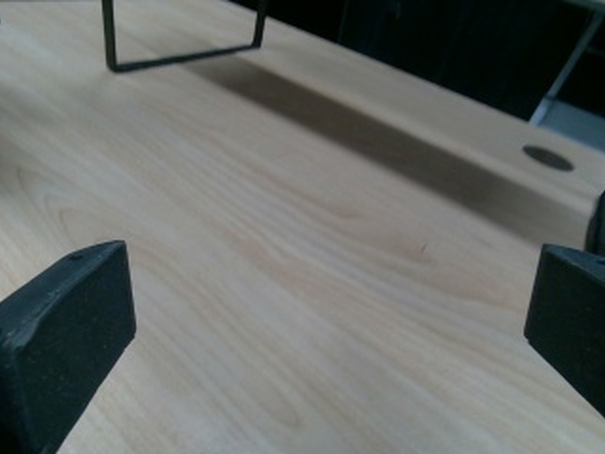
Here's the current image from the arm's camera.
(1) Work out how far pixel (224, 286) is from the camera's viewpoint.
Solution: 0.244 m
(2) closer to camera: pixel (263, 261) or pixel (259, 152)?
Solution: pixel (263, 261)
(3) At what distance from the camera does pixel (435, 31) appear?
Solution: 1.955 m
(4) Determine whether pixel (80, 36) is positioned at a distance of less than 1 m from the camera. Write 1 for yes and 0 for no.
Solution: 1
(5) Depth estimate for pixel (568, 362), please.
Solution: 0.085 m
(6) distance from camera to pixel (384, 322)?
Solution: 0.248 m
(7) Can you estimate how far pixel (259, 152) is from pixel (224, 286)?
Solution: 0.168 m
